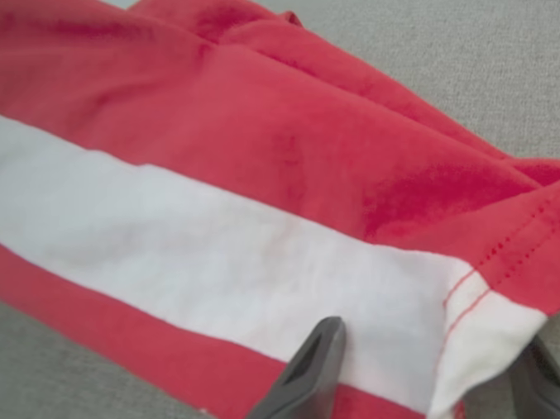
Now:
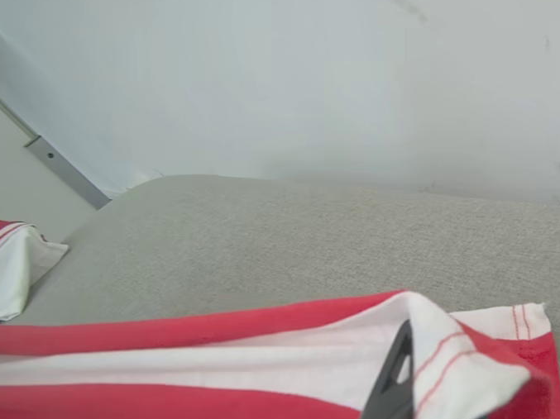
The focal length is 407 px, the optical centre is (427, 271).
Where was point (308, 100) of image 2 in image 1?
out of view
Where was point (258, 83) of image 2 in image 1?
out of view
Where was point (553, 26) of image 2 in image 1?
out of view
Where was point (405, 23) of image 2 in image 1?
out of view
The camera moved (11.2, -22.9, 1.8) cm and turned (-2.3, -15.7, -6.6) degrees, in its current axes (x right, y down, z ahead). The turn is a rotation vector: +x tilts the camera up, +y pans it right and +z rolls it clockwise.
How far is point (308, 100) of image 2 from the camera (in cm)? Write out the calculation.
Match in image 1: out of view, so can't triangulate
Depth by eye ≈ 54.7 cm
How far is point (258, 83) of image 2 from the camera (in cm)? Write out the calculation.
Match in image 1: out of view, so can't triangulate
Depth by eye ≈ 54.5 cm
